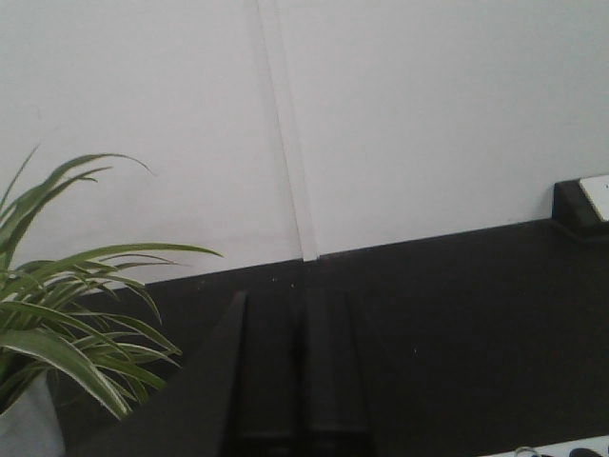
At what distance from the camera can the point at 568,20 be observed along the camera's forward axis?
707 millimetres

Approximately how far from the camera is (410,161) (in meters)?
0.78

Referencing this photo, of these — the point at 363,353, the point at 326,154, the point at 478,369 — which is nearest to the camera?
the point at 363,353

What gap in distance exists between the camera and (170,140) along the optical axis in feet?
2.43

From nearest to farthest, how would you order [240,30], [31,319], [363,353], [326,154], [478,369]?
1. [363,353]
2. [31,319]
3. [478,369]
4. [240,30]
5. [326,154]

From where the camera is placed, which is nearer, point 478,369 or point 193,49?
point 478,369

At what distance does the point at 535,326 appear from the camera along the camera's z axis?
23.35 inches

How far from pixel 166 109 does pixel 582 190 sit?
2.256 ft

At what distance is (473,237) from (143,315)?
56.5 centimetres

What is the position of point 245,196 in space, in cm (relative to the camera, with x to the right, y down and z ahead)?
(-8.1, -1.9, 78.7)

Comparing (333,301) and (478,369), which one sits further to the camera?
(478,369)

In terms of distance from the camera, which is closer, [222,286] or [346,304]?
[346,304]

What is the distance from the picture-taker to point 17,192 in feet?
2.49

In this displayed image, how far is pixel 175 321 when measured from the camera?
0.72 m

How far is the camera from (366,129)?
755mm

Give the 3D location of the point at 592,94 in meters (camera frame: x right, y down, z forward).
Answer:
(0.475, -0.181, 0.754)

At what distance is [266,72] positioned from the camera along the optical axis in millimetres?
710

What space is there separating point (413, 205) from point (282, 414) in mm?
769

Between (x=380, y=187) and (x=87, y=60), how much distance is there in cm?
49.3

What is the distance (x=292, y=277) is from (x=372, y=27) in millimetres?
409

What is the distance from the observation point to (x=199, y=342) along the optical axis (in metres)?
0.67

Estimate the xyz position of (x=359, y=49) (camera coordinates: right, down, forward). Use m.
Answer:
(0.098, -0.238, 0.705)

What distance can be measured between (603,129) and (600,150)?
3.6 centimetres
